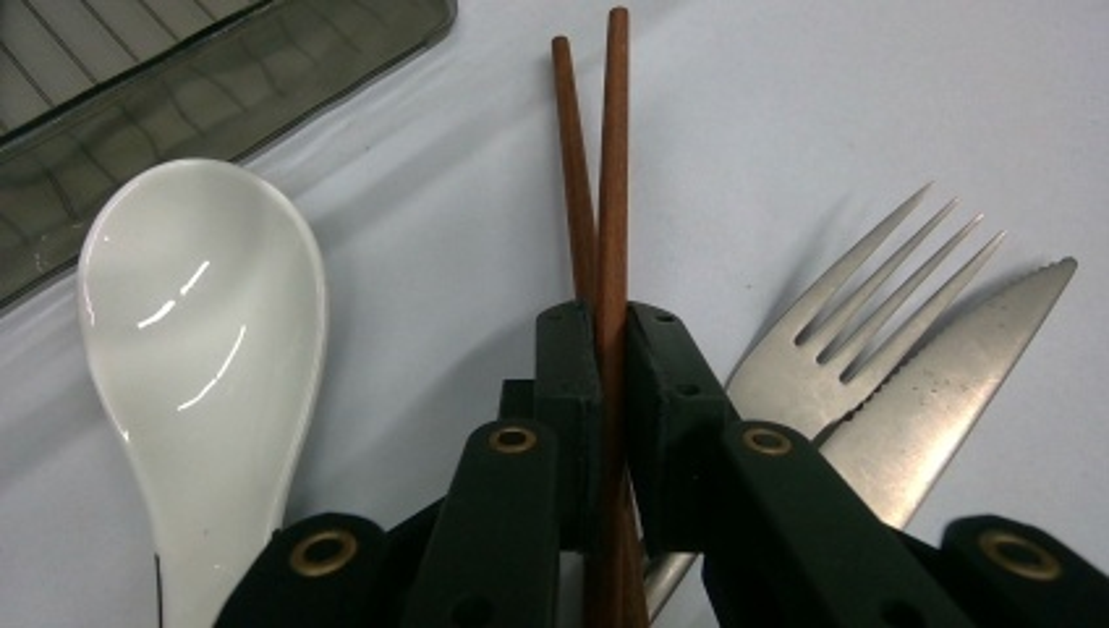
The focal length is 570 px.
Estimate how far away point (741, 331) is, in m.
0.121
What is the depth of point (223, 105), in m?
0.113
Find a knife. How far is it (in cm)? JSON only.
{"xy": [974, 354], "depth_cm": 11.9}
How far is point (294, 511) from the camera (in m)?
0.103
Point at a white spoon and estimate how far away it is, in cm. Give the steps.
Position in the image: (202, 354)
Opposite edges: (99, 398), (316, 386)
Size in pixels = sqrt((316 - 99)^2 + (398 - 386)^2) = 217 px
Physical size: about 3.7 cm
Distance from the camera = focal length * physical size / size in pixels = 570 * 3.7 / 217 = 9.7 cm
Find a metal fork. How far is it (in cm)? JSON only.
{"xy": [869, 281], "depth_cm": 12.6}
